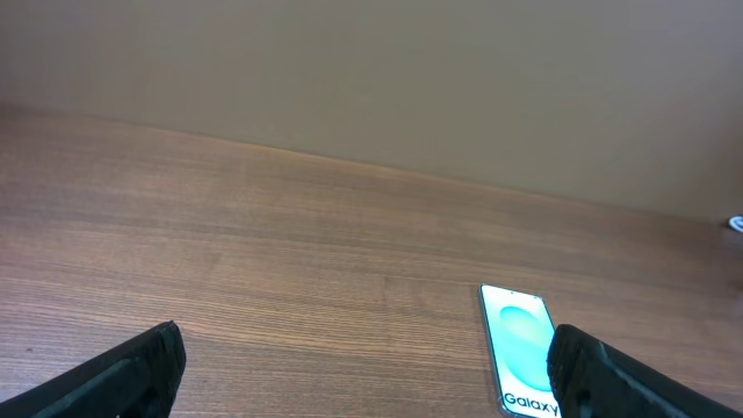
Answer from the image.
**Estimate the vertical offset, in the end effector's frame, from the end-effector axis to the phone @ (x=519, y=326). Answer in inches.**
down by 7.2

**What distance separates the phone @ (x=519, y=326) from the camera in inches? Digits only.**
14.0

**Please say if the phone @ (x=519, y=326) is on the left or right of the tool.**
right

